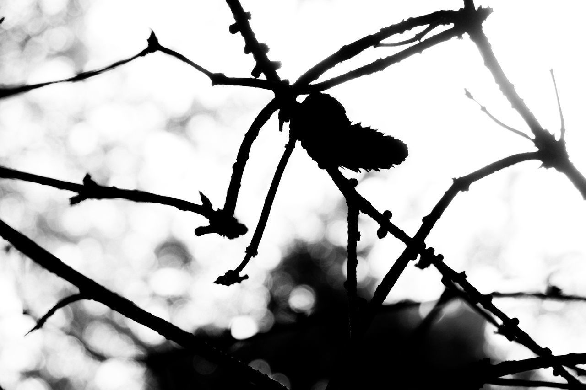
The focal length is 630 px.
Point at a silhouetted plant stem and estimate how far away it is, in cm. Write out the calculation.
Position in the image: (378, 39)
Edges: (293, 85), (485, 11)
Size in pixels = √((485 - 293)² + (85 - 11)²) = 206 px
Real size ≈ 7.4 cm
Depth = focal length × real size / size in pixels = 630 × 7.4 / 206 = 22.6 cm
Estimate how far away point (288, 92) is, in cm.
23.2
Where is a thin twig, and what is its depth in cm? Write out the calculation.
Position in the image: (385, 61)
Edges: (303, 91), (463, 29)
Size in pixels = √((463 - 303)² + (91 - 29)²) = 172 px
Real size ≈ 6.0 cm
Depth = focal length × real size / size in pixels = 630 × 6.0 / 172 = 22.0 cm
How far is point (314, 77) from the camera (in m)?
0.233
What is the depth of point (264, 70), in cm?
23.5
